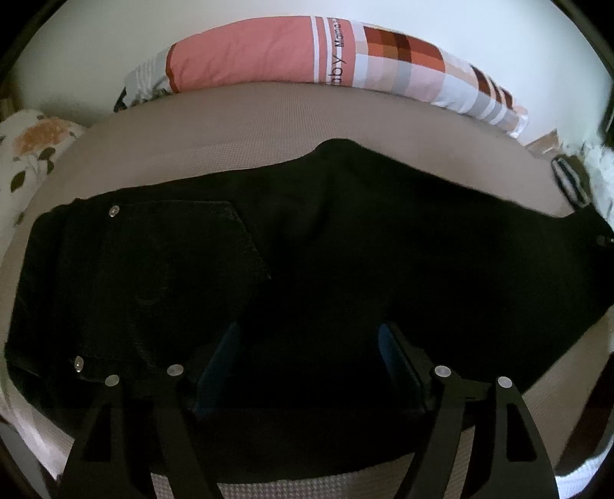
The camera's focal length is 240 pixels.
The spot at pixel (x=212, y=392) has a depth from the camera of 7 centimeters.
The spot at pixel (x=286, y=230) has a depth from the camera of 16 centimeters.
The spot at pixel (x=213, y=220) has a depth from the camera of 15 centimeters.
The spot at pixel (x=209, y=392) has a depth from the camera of 7 centimeters.
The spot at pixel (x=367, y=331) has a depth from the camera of 13 centimeters.
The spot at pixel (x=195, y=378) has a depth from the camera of 7 centimeters.
